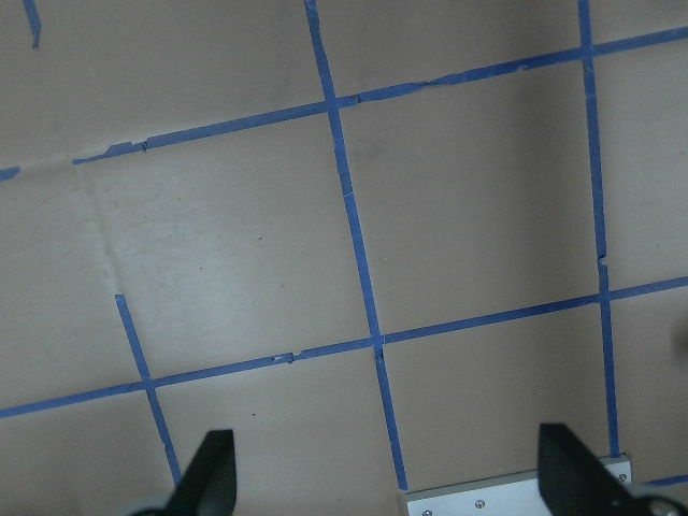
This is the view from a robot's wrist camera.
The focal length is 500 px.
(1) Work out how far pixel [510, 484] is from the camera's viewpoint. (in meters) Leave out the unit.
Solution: 0.560
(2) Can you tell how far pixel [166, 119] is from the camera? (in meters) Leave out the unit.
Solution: 0.467
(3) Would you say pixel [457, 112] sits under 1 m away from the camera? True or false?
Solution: True
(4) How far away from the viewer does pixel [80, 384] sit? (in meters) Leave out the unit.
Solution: 0.531
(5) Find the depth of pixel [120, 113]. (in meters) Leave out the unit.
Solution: 0.466
